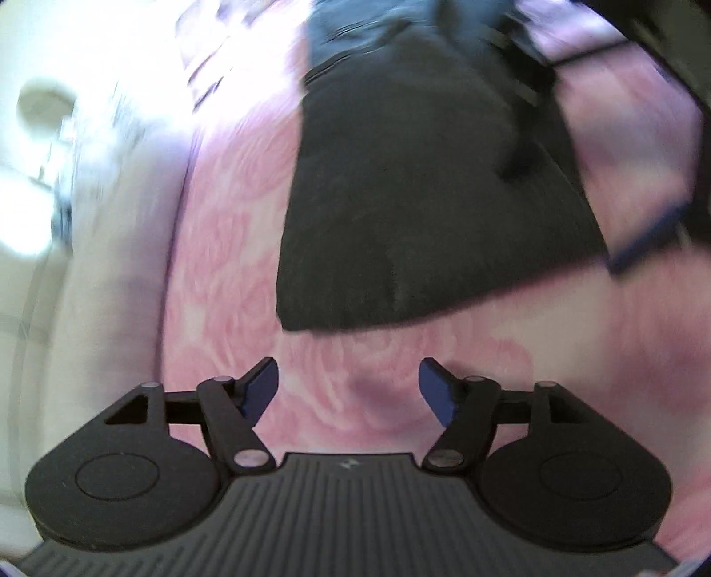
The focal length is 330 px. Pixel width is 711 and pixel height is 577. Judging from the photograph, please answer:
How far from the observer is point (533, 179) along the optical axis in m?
0.141

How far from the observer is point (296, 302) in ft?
0.723

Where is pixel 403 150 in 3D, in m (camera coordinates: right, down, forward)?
(0.033, -0.091, 0.200)

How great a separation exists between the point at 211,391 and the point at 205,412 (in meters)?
0.011

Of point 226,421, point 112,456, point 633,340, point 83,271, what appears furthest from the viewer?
point 83,271

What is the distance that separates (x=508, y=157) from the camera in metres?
0.152

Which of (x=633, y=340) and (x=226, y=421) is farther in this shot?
(x=633, y=340)

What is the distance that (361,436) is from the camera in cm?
16.1

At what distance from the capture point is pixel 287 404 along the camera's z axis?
0.651 feet

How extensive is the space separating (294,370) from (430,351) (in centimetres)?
9.2

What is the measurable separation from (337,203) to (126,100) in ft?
1.866

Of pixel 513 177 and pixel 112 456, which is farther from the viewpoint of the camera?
pixel 513 177

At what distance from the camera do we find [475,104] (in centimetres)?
17.4

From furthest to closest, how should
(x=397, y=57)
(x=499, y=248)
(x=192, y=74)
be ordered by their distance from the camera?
(x=192, y=74) > (x=397, y=57) > (x=499, y=248)

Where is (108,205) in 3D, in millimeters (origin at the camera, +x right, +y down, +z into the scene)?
(-367, -130, 389)

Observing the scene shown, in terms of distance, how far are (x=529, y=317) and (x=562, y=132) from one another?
0.335ft

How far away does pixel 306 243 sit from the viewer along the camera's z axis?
0.232m

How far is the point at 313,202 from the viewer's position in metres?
0.240

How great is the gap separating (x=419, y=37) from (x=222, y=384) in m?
0.303

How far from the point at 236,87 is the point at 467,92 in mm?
461

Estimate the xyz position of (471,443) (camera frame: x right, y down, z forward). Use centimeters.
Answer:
(2.6, 3.3, 6.3)

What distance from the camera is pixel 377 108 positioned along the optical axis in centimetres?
22.8

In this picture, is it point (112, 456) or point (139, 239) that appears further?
point (139, 239)
